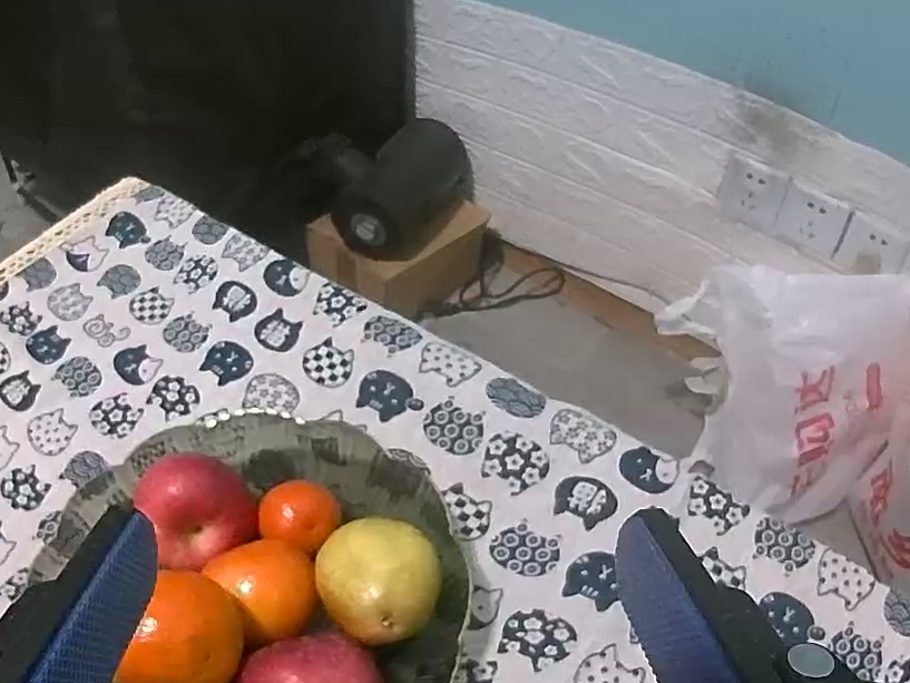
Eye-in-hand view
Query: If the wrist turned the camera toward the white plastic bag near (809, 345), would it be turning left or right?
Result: right
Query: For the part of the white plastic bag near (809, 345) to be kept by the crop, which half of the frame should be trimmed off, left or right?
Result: left
